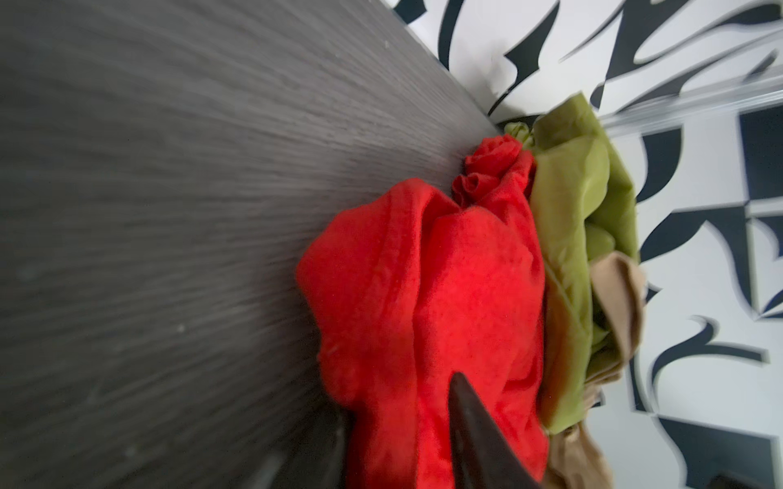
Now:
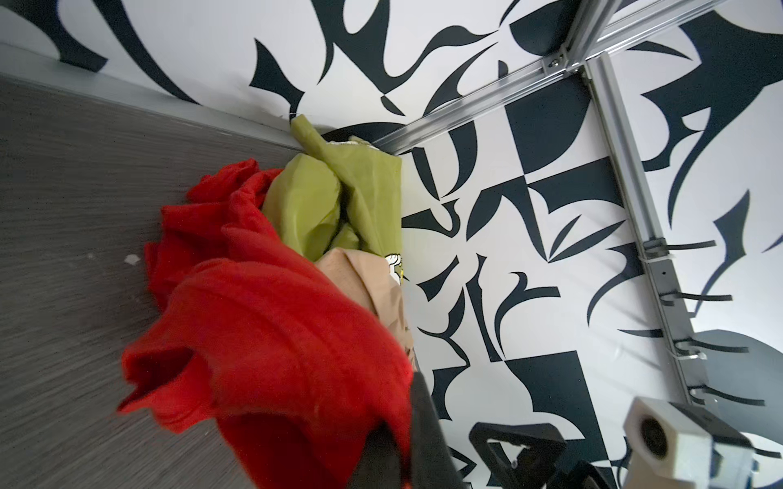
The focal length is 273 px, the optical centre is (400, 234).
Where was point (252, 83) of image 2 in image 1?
[508, 53]
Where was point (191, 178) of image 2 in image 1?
[459, 146]
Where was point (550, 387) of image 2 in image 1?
[720, 467]
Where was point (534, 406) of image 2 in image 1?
[689, 479]
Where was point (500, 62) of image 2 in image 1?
[769, 55]
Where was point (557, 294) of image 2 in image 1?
[763, 358]
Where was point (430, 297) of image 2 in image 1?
hidden
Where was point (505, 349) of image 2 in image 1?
[660, 403]
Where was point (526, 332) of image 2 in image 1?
[698, 393]
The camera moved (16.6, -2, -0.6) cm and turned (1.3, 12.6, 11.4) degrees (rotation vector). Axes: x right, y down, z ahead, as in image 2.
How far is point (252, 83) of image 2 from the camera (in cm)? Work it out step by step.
In image 1: (508, 53)
Lens distortion: small, but non-square pixels can throw off triangulation
Depth ~ 28.8 cm
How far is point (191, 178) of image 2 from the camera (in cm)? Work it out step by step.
In image 1: (459, 146)
Lens distortion: small
Corrected for the turn = (459, 146) rotated by (-1.3, -12.6, -11.4) degrees = (381, 150)
Parallax in x = 381 - 191 = 190 px
Pixels from centre = 381 - 400 = -19 px
Depth = (focal length * move right - pixels from centre * move ahead) / parallax = (273 * 16.6 - (-19) * (-0.6)) / 190 = (4531.8 - 11.4) / 190 = 4520.4 / 190 = 23.8 cm
